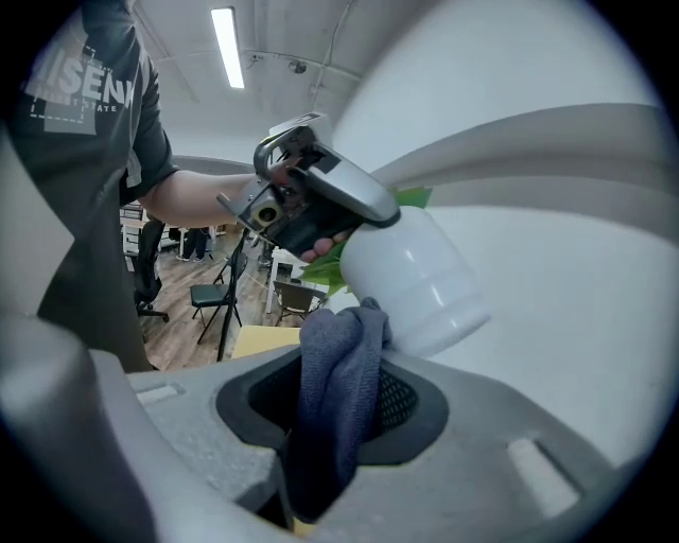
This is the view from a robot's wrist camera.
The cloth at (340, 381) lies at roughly 82mm from the camera.
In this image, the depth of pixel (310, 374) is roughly 82mm.
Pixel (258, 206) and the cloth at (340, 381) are 156mm apart.
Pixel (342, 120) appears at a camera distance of 1619mm.
